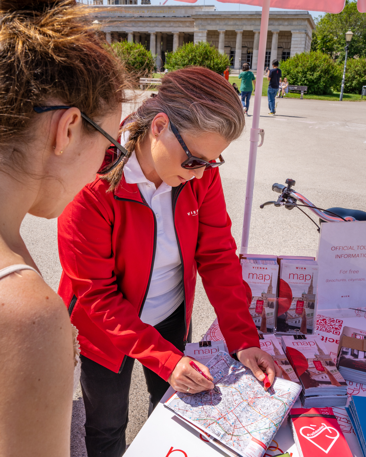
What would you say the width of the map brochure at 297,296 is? I'd put it at 10.2 cm.
